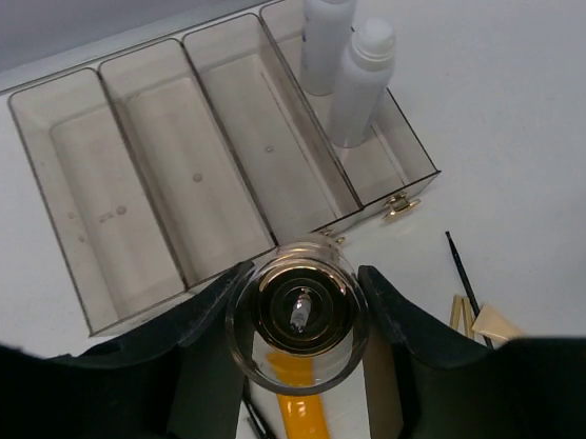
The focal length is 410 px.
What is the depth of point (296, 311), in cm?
10.8
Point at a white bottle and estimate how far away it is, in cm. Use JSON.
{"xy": [367, 60], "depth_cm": 30.3}
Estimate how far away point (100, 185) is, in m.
0.402
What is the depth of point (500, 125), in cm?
45.7
